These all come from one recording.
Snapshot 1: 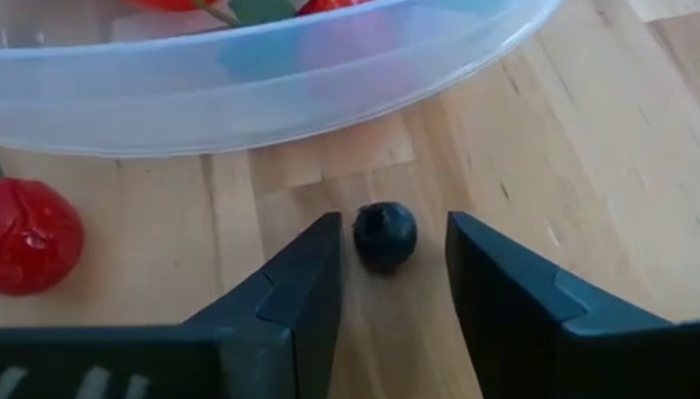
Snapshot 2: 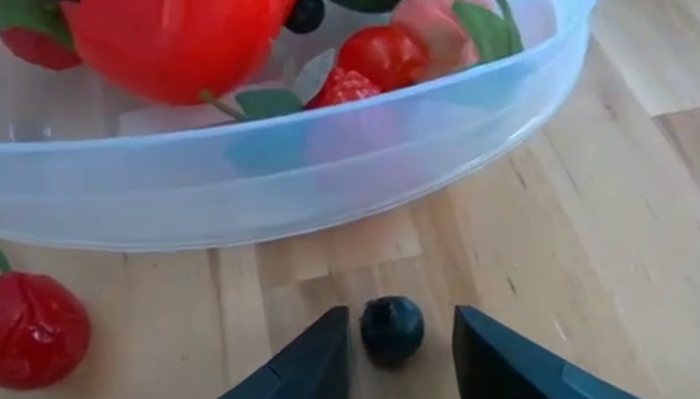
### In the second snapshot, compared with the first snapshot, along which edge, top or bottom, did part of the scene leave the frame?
Bottom

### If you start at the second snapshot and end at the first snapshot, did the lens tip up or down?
Down

